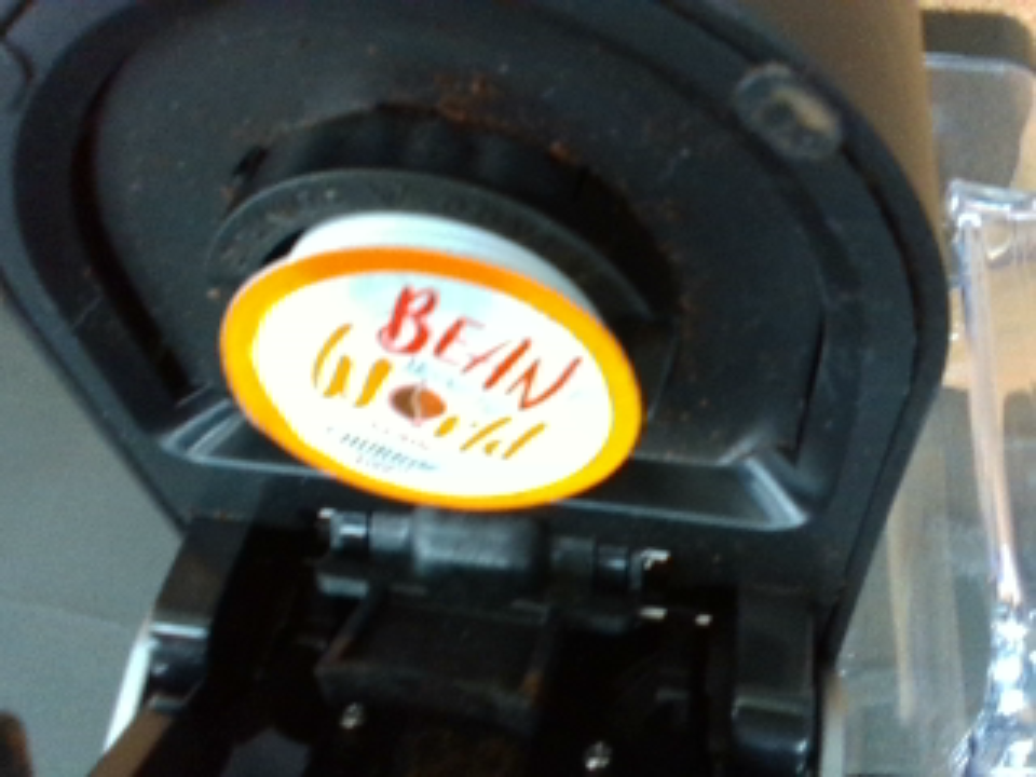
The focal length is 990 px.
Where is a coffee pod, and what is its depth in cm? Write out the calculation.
Pixel: (428, 367)
Edges: (231, 304), (631, 444)
Size in pixels = sqrt((631 - 231)^2 + (444 - 304)^2) = 424 px
True size: about 5.0 cm
Distance from the camera = focal length * true size / size in pixels = 990 * 5.0 / 424 = 11.7 cm
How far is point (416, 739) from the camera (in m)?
0.15
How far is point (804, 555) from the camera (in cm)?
14.8
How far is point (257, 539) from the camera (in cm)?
17.4
